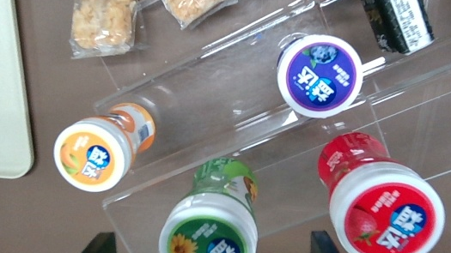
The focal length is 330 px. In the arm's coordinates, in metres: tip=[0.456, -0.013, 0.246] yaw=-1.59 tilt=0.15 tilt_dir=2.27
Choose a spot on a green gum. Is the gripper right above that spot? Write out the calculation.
Green gum: pixel (210, 235)
Spot straight below the gripper: (226, 203)
Gap right in the picture ≈ -0.009 m
Gap up in the picture ≈ -0.015 m
Picture right, in the arm's axes = (cos(yaw), sin(yaw)) = (cos(-1.59), sin(-1.59)) = (-0.019, -1.000)
Picture up, in the arm's axes = (-sin(yaw), cos(yaw)) = (1.000, -0.019)
Move = gap right × picture right + gap up × picture up = -0.009 × (-0.019, -1.000) + (-0.015) × (1.000, -0.019) = (-0.015, 0.009) m
New position = tip + move = (0.456, -0.013) + (-0.015, 0.009) = (0.441, -0.004) m
Length of the move = √((-0.015)² + 0.009²) = 0.017 m
Lined up (within 0.02 m)? 0.017 < 0.02, so yes
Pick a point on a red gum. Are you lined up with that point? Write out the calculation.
Red gum: pixel (380, 202)
Spot straight below the gripper: (226, 203)
Gap right in the picture ≈ 0.081 m
Gap up in the picture ≈ 0.007 m
Picture right, in the arm's axes = (cos(yaw), sin(yaw)) = (cos(-1.59), sin(-1.59)) = (-0.019, -1.000)
Picture up, in the arm's axes = (-sin(yaw), cos(yaw)) = (1.000, -0.019)
Move = gap right × picture right + gap up × picture up = 0.081 × (-0.019, -1.000) + 0.007 × (1.000, -0.019) = (0.005, -0.081) m
New position = tip + move = (0.456, -0.013) + (0.005, -0.081) = (0.461, -0.094) m
Length of the move = √(0.005² + (-0.081)²) = 0.081 m
Lined up (within 0.02 m)? 0.081 ≥ 0.02, so no
